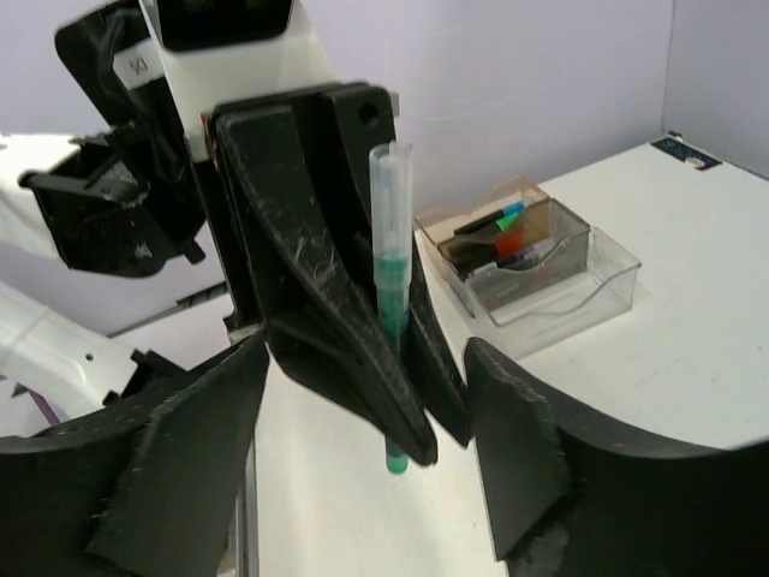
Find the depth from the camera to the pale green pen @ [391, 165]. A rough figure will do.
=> 12 cm
